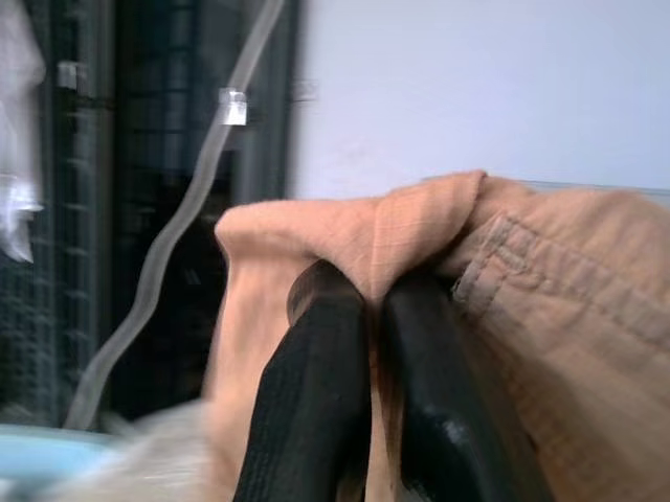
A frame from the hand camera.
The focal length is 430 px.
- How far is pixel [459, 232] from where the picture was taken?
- 3.1 in.
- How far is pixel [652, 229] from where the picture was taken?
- 2.7 in.
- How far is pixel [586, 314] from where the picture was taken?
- 2.8 in.
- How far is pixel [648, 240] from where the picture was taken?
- 2.7 in.
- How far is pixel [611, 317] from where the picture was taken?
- 2.7 in.
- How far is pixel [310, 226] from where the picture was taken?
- 3.4 in.
